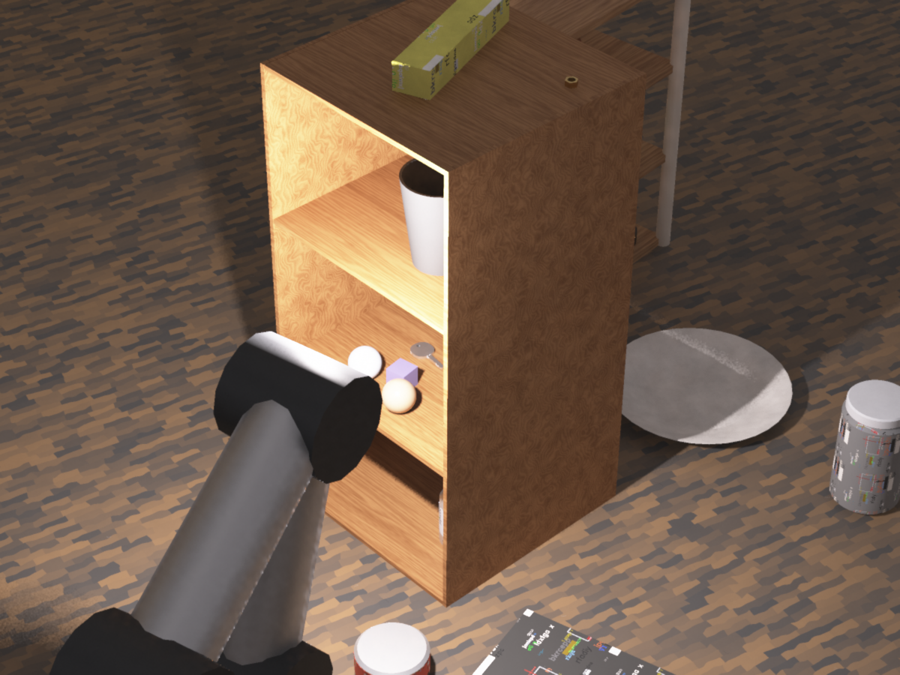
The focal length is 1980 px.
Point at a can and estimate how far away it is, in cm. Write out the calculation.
Location: (391, 651)
Edge pixels: (354, 648), (429, 648)
Apparent size = 429 - 354 = 75 px
Actual size ≈ 8.3 cm
Depth = focal length * actual size / apparent size = 1980 * 8.3 / 75 = 219.1 cm
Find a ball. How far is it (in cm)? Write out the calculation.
Location: (399, 395)
Edge pixels: (399, 378), (399, 412)
Apparent size = 412 - 378 = 34 px
Actual size ≈ 3.9 cm
Depth = focal length * actual size / apparent size = 1980 * 3.9 / 34 = 227.1 cm
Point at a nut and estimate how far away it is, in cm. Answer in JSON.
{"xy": [571, 82], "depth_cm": 206.6}
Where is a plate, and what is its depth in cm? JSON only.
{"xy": [703, 386], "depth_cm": 262.3}
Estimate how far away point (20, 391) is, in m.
2.614
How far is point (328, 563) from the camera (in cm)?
235.7
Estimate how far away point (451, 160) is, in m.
1.955
